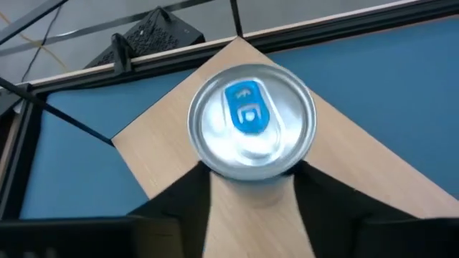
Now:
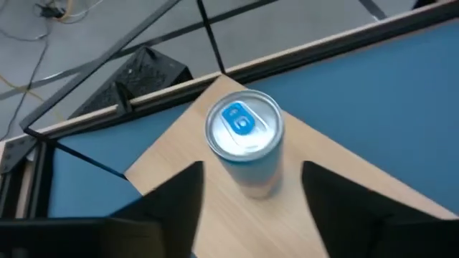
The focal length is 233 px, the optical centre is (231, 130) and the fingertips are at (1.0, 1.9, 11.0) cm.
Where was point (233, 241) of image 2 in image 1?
[228, 237]
